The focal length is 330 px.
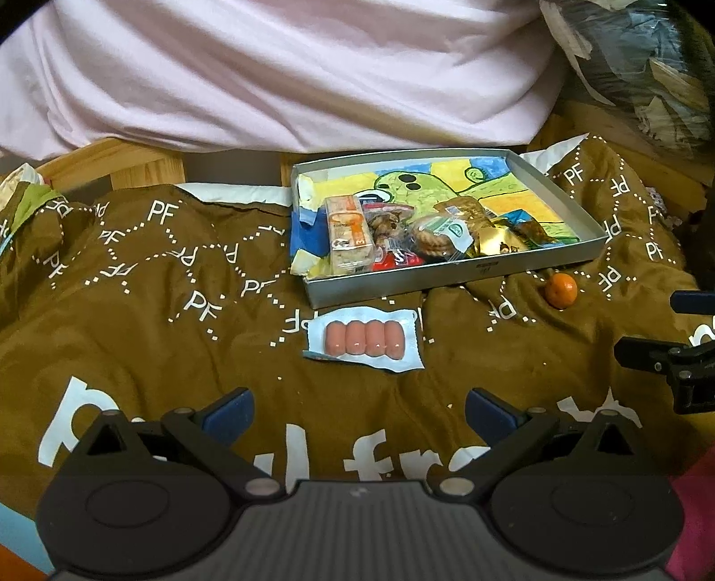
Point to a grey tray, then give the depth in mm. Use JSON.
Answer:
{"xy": [452, 279], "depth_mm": 303}

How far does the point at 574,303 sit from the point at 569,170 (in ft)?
0.768

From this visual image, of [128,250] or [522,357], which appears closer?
[522,357]

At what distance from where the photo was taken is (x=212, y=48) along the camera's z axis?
0.282m

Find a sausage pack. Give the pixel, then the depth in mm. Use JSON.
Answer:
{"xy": [364, 339], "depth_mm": 257}

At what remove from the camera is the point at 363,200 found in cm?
40.8

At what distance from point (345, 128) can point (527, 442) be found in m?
0.450

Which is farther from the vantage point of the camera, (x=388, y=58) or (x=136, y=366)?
(x=388, y=58)

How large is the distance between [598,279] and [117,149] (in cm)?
65.6

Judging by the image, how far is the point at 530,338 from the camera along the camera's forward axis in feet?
0.842

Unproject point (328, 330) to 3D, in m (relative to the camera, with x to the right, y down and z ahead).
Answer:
(-0.026, 0.016, 0.263)

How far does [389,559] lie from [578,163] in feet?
1.686

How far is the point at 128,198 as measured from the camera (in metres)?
0.310

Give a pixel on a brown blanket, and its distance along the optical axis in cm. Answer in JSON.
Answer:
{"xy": [134, 313], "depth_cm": 22.6}

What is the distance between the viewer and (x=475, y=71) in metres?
0.436

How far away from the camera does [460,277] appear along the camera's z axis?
302 millimetres

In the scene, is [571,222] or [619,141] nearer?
[571,222]

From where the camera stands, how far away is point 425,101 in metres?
0.422

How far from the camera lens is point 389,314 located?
28.5 centimetres

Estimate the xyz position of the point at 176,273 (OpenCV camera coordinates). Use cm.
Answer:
(-17.7, -3.5, 28.2)
